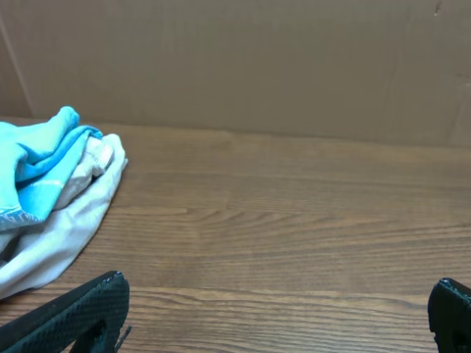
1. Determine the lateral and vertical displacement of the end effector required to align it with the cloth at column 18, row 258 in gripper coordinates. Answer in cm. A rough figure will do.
21 cm to the left / 10 cm down
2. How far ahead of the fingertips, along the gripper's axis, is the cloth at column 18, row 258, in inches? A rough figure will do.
5 in
